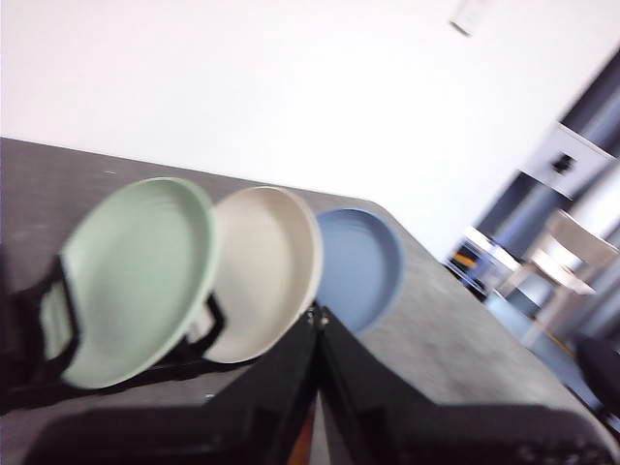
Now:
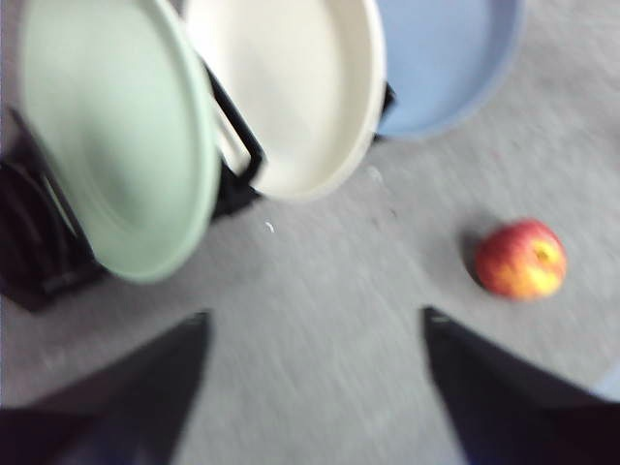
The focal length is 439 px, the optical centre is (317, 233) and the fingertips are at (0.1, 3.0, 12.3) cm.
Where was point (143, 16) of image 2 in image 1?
[180, 216]
